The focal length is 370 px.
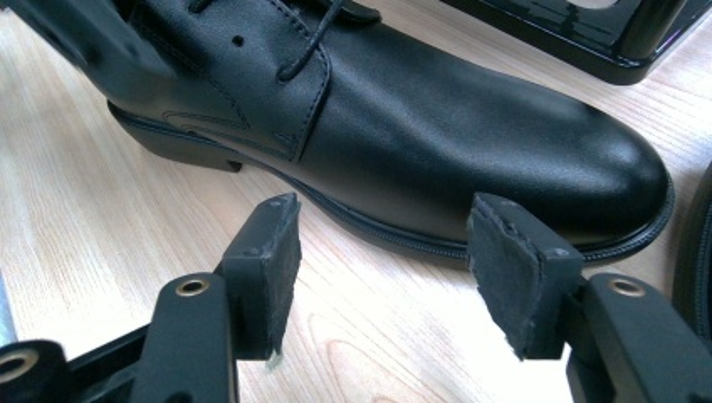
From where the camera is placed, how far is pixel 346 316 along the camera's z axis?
6.46 inches

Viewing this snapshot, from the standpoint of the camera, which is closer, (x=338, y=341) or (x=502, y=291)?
(x=502, y=291)

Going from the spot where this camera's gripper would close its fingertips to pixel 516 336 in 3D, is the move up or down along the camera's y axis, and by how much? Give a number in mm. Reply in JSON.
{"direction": "down", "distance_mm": 23}

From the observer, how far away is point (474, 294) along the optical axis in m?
0.159

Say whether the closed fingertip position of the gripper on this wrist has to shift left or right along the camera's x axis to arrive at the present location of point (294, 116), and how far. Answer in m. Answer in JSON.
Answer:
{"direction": "left", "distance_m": 0.033}

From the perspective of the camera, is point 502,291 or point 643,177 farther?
point 643,177

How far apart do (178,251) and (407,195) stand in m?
0.132

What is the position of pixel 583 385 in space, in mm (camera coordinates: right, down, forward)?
(41, 33, 64)

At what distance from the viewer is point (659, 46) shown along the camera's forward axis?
0.186m

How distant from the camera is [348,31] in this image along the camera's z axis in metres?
0.140

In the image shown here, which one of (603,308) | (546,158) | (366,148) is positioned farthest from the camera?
(366,148)

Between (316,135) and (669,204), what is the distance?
14.2cm

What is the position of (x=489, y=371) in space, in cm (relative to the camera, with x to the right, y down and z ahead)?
(5.3, 6.8, 14.4)

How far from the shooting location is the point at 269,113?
14.8 centimetres

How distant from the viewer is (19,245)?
0.714 feet

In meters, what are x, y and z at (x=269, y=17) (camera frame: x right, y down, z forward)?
(-0.030, -0.065, 0.129)

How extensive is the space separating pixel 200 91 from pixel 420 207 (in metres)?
0.100

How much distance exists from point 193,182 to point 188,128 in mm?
53

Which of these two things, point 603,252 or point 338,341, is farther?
point 338,341

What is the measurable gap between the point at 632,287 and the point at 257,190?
176 millimetres

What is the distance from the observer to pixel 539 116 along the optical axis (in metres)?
0.132

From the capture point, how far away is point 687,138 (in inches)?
6.85

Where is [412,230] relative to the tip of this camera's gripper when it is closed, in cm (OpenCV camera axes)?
(1.5, 0.6, 4.2)

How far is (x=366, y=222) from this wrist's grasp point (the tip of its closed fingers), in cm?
5.3

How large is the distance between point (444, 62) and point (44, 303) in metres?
0.238

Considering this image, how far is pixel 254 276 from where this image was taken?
0.067 meters

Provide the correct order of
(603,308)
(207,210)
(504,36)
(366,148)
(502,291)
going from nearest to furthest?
(603,308)
(502,291)
(366,148)
(207,210)
(504,36)
